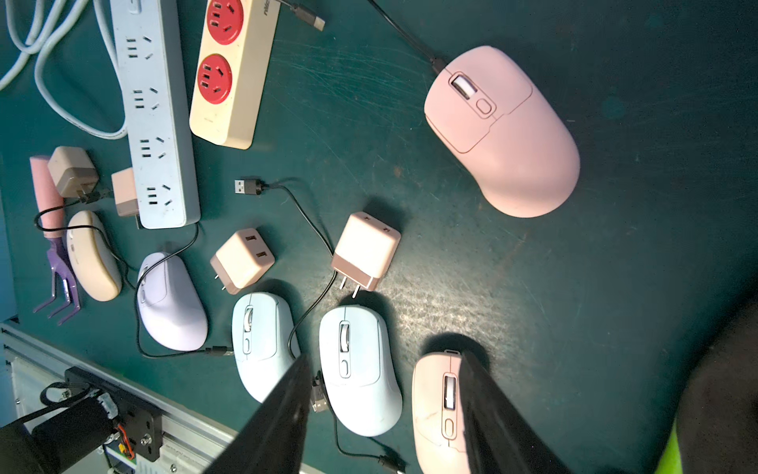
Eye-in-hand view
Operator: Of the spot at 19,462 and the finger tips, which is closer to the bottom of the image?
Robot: The spot at 19,462 is closer to the bottom edge than the finger tips.
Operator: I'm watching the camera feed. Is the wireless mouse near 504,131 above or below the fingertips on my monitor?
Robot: In the image, the wireless mouse near 504,131 is above the fingertips.
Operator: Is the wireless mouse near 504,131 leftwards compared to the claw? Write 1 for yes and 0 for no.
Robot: 0
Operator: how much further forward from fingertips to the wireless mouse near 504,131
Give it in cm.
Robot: 10.2 cm along the approach axis.
